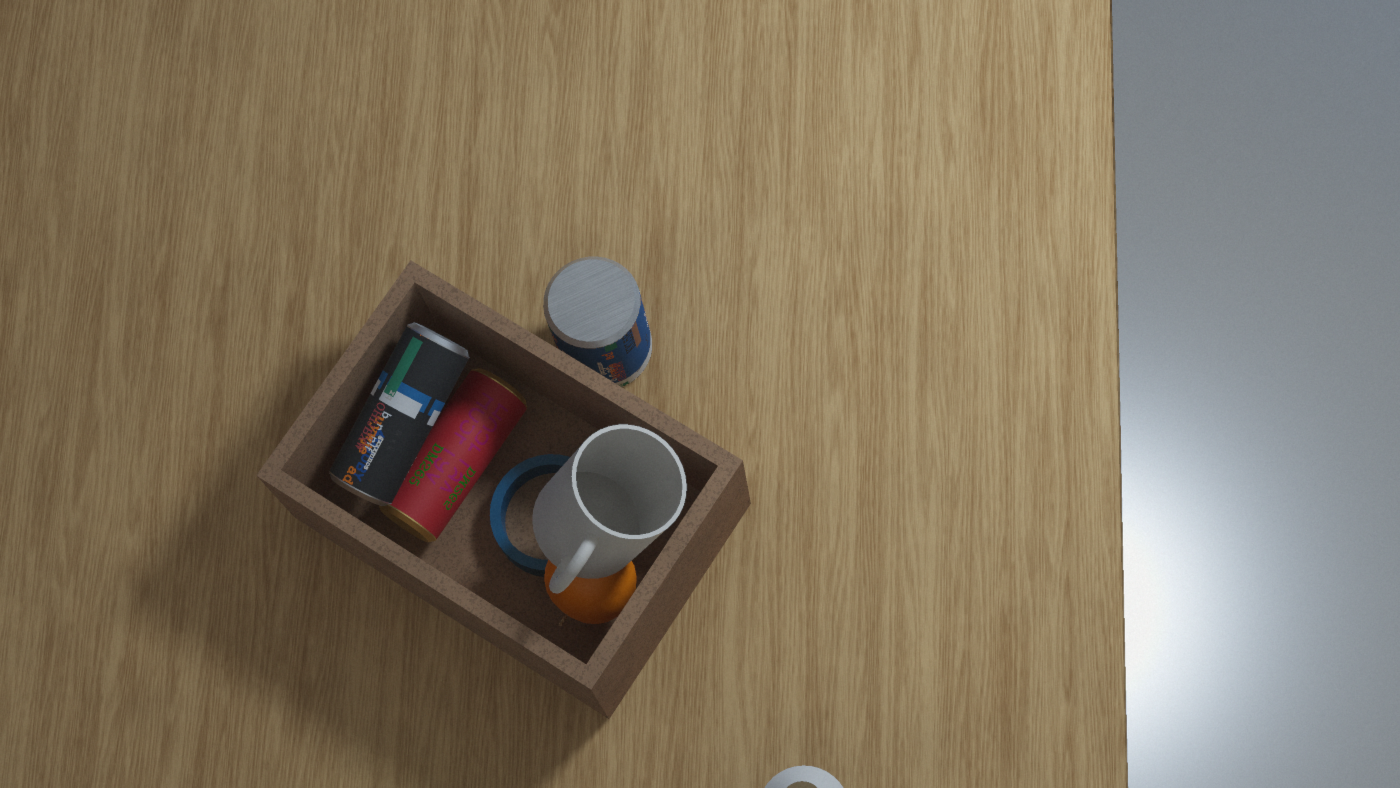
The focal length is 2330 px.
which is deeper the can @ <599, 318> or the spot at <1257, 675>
The spot at <1257, 675>, by depth.

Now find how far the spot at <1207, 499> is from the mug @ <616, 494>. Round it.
Somewhere around 0.9 m.

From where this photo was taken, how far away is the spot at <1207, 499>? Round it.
2.4 m from the camera.

